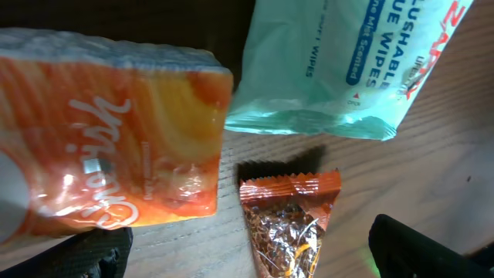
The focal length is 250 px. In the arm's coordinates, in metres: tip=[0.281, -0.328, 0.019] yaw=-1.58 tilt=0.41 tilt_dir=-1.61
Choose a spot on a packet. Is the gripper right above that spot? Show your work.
Packet: pixel (342, 55)
Spot straight below the gripper: (223, 186)
Gap right in the image ≈ 0.030 m
Gap up in the image ≈ 0.062 m
Image right, in the arm's axes = (cos(yaw), sin(yaw)) = (cos(-1.58), sin(-1.58)) = (-0.009, -1.000)
Image up, in the arm's axes = (-sin(yaw), cos(yaw)) = (1.000, -0.009)
Move = gap right · image right + gap up · image up = 0.030 · (-0.009, -1.000) + 0.062 · (1.000, -0.009) = (0.062, -0.031) m
Goal = tip + move = (0.281, -0.328) + (0.062, -0.031) = (0.343, -0.359) m
Length of the move = √(0.062² + (-0.031)²) = 0.069 m
Lined up (within 0.02 m)? 0.069 ≥ 0.02, so no
